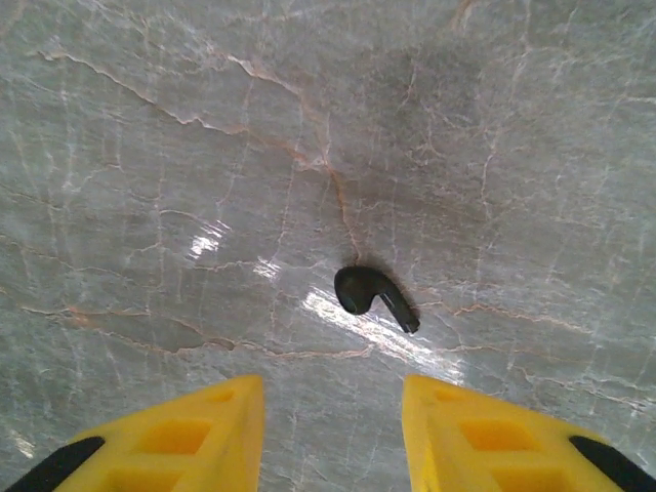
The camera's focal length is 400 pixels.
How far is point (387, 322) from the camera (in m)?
0.14
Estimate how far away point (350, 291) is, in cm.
12.7
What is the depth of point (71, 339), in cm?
17.2
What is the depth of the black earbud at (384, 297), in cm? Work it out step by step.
Real size ~ 2.8 cm
Edge pixels: (334, 281), (413, 307)
Apparent size = sqrt((413 - 334)**2 + (307 - 281)**2) = 83 px
Depth = focal length * real size / apparent size = 400 * 2.8 / 83 = 13.5 cm
